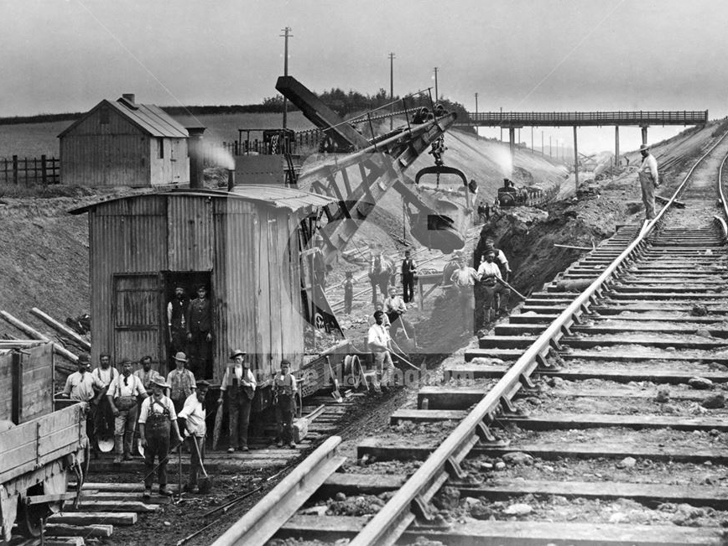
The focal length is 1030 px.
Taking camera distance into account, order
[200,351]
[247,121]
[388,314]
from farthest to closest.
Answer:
[247,121], [388,314], [200,351]

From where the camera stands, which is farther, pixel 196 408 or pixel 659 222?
pixel 659 222

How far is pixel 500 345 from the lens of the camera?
11.2 metres

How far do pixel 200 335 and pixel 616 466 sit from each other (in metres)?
10.3

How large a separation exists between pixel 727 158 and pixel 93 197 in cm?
3640

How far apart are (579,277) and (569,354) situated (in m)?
6.42

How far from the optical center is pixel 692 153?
216ft

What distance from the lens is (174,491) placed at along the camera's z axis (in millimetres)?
13664

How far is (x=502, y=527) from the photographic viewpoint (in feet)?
18.8

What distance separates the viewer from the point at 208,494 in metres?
13.5

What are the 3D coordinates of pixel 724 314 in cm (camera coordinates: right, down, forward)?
(452, 53, 1301)

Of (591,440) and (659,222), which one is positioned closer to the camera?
(591,440)

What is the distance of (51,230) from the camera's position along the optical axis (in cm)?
3262

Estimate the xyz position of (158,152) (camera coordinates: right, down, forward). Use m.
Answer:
(-8.31, -4.88, 41.55)

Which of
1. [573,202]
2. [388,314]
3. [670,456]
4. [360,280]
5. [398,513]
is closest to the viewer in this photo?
[398,513]

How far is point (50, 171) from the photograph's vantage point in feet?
150

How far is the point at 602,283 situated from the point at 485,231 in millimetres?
18863

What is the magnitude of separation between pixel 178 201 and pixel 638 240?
943 cm

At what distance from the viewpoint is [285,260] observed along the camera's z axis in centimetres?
1730

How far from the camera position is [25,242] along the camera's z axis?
99.6 ft

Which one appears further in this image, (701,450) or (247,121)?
(247,121)

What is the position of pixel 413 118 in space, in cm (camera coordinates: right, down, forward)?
(138, -426, 2850)

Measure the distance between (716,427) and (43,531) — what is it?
6974 millimetres
